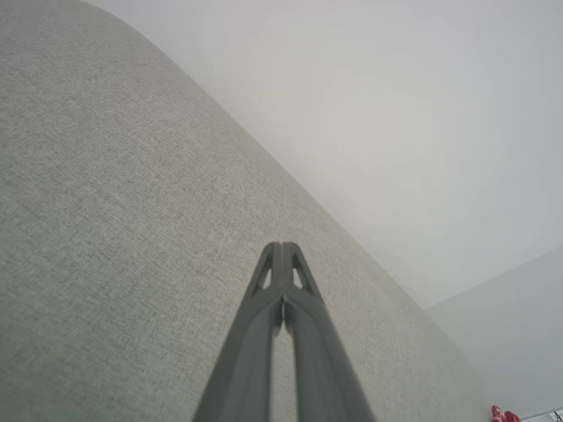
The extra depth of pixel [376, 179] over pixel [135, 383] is 0.479 m.
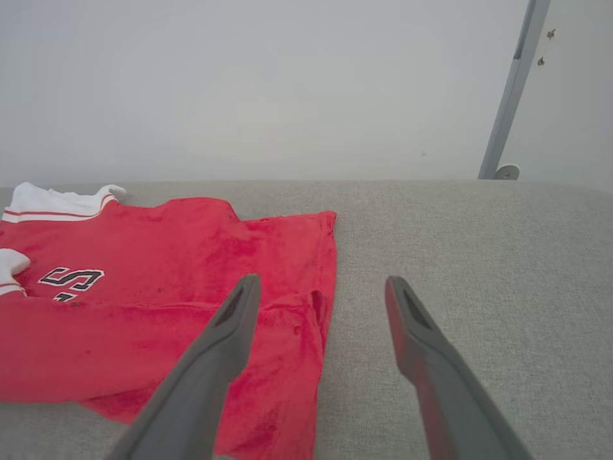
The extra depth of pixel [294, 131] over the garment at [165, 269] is 0.235 m.
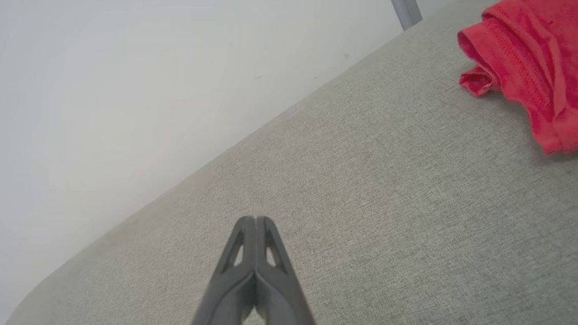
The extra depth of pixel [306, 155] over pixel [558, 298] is 0.164 m.
